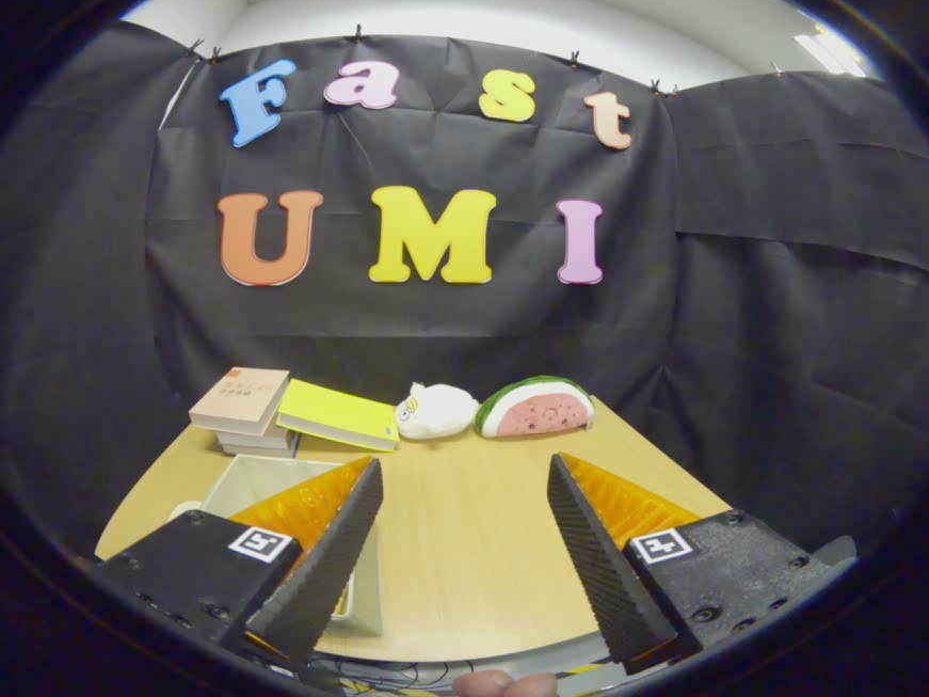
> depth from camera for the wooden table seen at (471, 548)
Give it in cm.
40.4 centimeters
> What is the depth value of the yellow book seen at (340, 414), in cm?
68.0 centimeters
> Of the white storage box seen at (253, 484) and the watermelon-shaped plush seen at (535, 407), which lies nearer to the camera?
The white storage box
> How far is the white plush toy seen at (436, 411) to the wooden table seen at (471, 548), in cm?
38.1 centimeters
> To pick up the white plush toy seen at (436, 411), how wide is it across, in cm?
19.7 centimeters
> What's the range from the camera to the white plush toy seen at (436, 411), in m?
0.743 meters
